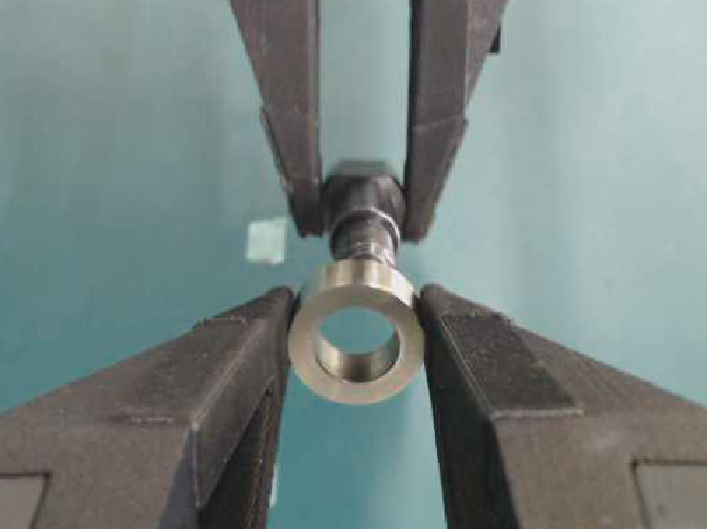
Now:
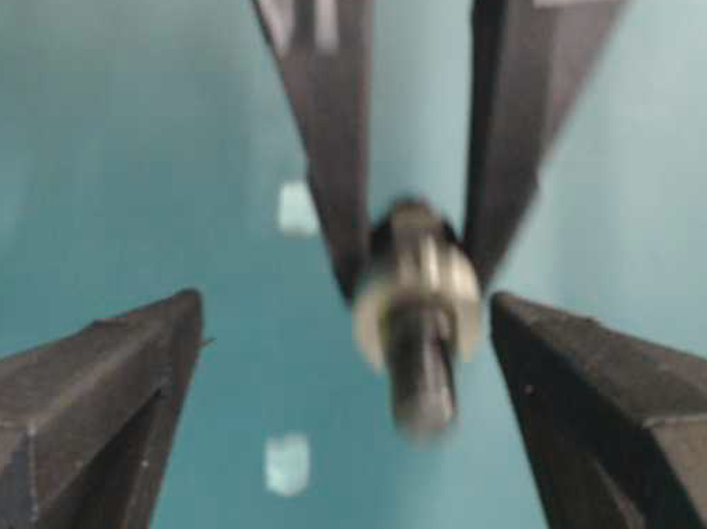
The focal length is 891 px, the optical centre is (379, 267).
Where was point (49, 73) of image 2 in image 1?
[34, 122]
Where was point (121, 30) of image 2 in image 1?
[105, 82]
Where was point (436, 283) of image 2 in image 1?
moved
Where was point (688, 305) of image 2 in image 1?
[669, 334]
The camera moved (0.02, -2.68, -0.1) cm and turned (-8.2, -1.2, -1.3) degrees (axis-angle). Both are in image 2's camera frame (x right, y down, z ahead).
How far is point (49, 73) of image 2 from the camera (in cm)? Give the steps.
Match in image 1: (34, 122)
Lens distortion: small
Without the rotation = (34, 122) rotated by (8.2, 1.2, 1.3) degrees = (49, -19)
Shift in y = -19 - 73 = -92 px
Pixels from centre = -19 - 267 = -286 px
Depth = (focal length * move down - pixels from centre * move ahead) / shift = (891 * (-2.68) - (-286) * (-0.1)) / (-92) = (-2387.88 - 28.6) / (-92) = -2416.48 / (-92) = 26.3 cm
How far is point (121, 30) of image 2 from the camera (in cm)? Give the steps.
Match in image 1: (105, 82)
Lens distortion: small
Without the rotation = (105, 82) rotated by (8.2, 1.2, 1.3) degrees = (120, -61)
Shift in y = -61 - 30 = -91 px
Pixels from centre = -61 - 267 = -328 px
Depth = (focal length * move down - pixels from centre * move ahead) / shift = (891 * (-2.68) - (-328) * (-0.1)) / (-91) = (-2387.88 - 32.8) / (-91) = -2420.68 / (-91) = 26.6 cm
